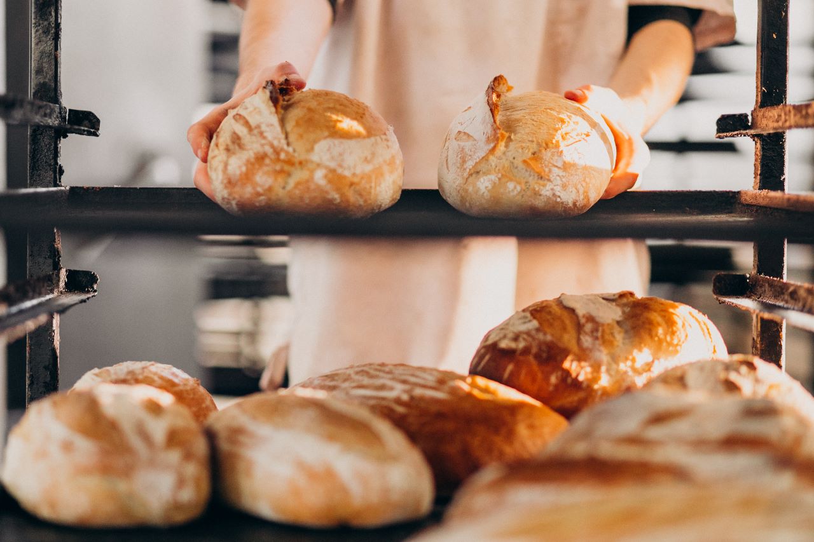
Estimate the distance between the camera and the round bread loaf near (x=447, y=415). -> 1.000 meters or so.
